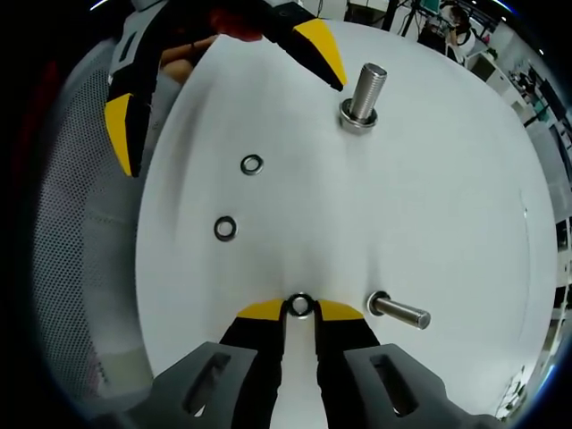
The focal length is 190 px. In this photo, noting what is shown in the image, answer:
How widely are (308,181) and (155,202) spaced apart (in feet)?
0.463

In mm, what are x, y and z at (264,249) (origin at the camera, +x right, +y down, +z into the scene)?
(-20, 22, 132)

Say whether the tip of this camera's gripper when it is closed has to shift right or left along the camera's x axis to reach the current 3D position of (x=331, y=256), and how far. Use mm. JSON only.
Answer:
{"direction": "right", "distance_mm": 23}

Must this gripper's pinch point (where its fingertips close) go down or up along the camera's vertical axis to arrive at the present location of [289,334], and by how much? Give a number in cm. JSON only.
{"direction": "down", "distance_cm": 2.1}

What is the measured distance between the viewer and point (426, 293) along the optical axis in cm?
12.1

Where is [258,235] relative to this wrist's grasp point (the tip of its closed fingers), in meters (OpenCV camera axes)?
(-0.029, -0.050, 0.009)

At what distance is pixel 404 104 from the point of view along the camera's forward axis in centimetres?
17.0

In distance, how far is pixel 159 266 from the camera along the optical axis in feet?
0.422

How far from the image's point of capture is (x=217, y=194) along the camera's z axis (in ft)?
0.468

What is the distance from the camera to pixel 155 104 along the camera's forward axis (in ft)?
0.541

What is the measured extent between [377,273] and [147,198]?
214mm

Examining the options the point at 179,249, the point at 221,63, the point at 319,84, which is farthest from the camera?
the point at 221,63

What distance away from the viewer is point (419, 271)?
126mm

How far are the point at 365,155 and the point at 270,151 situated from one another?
0.270ft

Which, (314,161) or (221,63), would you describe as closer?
(314,161)

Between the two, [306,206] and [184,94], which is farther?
[184,94]

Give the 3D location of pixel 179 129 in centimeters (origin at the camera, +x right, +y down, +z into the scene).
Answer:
(-12.4, -9.8, 16.2)

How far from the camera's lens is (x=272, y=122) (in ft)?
0.522

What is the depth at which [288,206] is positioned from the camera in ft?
0.457

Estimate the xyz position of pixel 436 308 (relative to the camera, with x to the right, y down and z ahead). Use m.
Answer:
(0.126, 0.079, 0.117)

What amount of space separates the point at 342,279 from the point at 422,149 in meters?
0.153

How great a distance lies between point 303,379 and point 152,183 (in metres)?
0.220

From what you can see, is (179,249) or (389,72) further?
(389,72)

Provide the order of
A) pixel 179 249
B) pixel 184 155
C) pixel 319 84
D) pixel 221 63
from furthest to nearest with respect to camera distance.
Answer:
pixel 221 63
pixel 319 84
pixel 184 155
pixel 179 249

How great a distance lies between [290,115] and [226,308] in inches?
6.87

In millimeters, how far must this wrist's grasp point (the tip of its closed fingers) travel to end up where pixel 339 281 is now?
33

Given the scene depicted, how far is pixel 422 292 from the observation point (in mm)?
122
